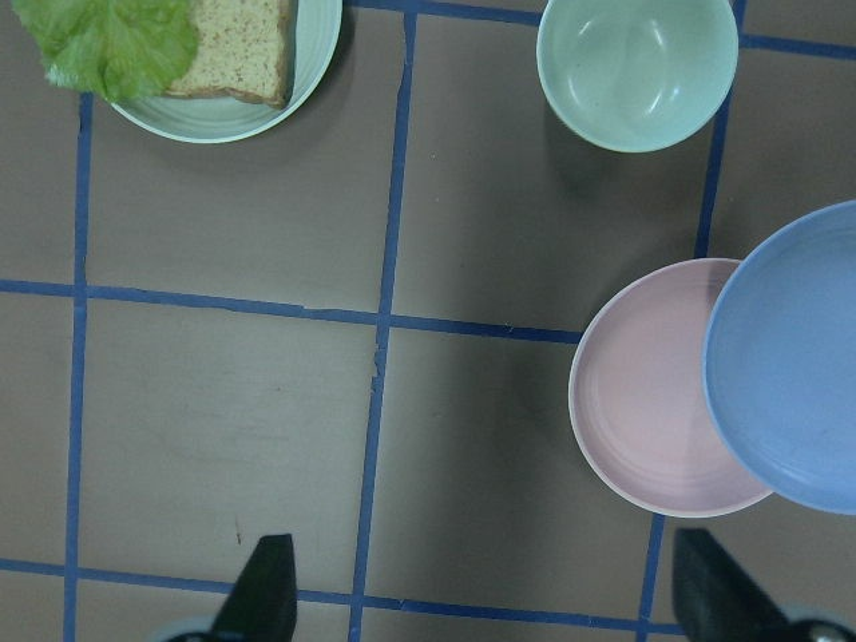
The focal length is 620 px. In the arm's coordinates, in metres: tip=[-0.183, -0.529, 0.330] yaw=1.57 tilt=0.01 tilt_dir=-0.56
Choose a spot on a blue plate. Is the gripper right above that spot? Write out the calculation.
Blue plate: pixel (780, 341)
Going straight down, the gripper lands at: (449, 346)
Gap right in the picture: about 0.247 m
Gap up in the picture: about 0.006 m
Picture right, in the arm's axes = (cos(yaw), sin(yaw)) = (cos(1.57), sin(1.57)) = (0.001, 1.000)
Picture up, in the arm's axes = (-sin(yaw), cos(yaw)) = (-1.000, 0.001)
Move = gap right * picture right + gap up * picture up = 0.247 * (0.001, 1.000) + 0.006 * (-1.000, 0.001) = (-0.006, 0.247) m
Target = tip + move = (-0.183, -0.529) + (-0.006, 0.247) = (-0.189, -0.282) m
Length of the move = sqrt((-0.006)^2 + 0.247^2) = 0.247 m
Lined up (within 0.02 m)? 0.247 >= 0.02, so no
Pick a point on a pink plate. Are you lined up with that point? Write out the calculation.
Pink plate: pixel (646, 434)
Going straight down, the gripper lands at: (449, 346)
Gap right in the picture: about 0.158 m
Gap up in the picture: about -0.072 m
Picture right, in the arm's axes = (cos(yaw), sin(yaw)) = (cos(1.57), sin(1.57)) = (0.001, 1.000)
Picture up, in the arm's axes = (-sin(yaw), cos(yaw)) = (-1.000, 0.001)
Move = gap right * picture right + gap up * picture up = 0.158 * (0.001, 1.000) + (-0.072) * (-1.000, 0.001) = (0.072, 0.158) m
Target = tip + move = (-0.183, -0.529) + (0.072, 0.158) = (-0.111, -0.371) m
Length of the move = sqrt(0.072^2 + 0.158^2) = 0.174 m
Lined up (within 0.02 m)? 0.174 >= 0.02, so no
